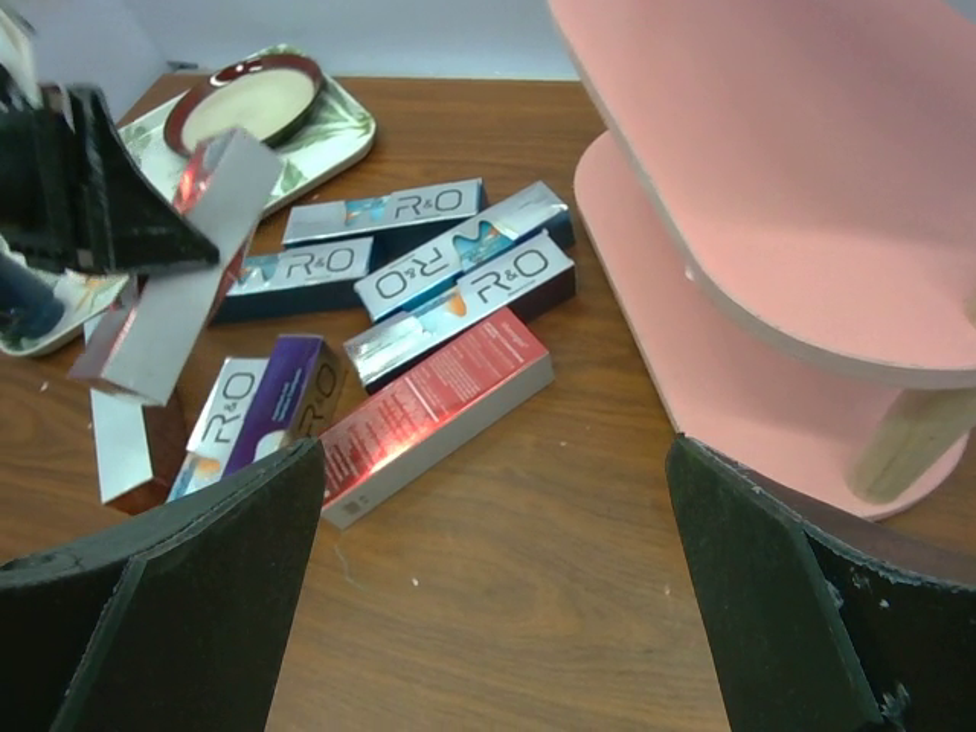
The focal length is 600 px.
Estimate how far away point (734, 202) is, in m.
0.263
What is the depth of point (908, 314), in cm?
21.9
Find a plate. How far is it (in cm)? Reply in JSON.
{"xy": [266, 95], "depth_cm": 73.5}
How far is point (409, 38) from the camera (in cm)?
72.2
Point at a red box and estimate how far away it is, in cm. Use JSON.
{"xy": [493, 366], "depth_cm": 43.2}
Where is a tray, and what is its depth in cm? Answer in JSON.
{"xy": [337, 136], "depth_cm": 67.7}
